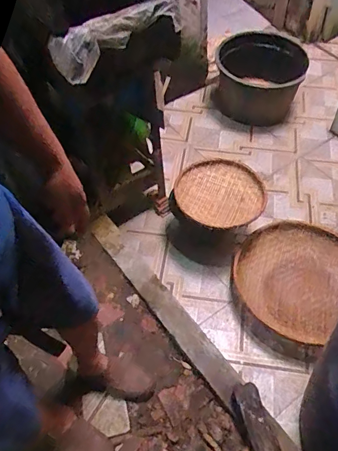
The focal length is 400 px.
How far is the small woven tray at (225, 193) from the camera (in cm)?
163.1
